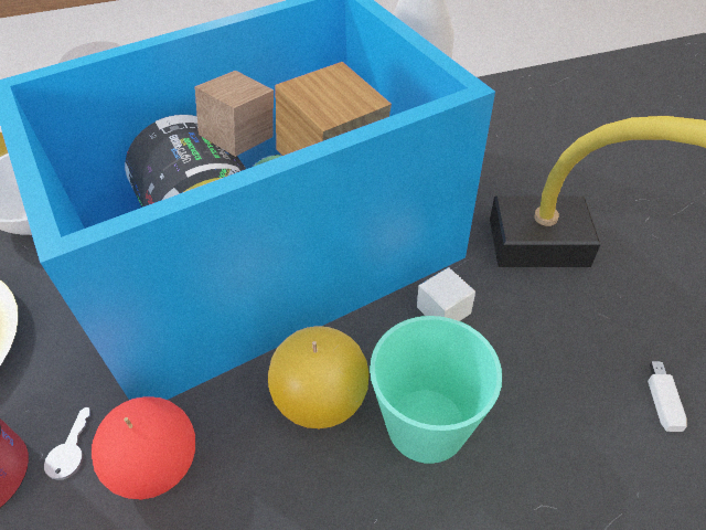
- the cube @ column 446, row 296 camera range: 18 inches
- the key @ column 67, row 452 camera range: 16 inches
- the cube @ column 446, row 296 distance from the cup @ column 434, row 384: 3 inches
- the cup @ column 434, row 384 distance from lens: 17 inches
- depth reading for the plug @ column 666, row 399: 17 inches
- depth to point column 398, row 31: 18 inches
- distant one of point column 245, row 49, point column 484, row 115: Point column 245, row 49
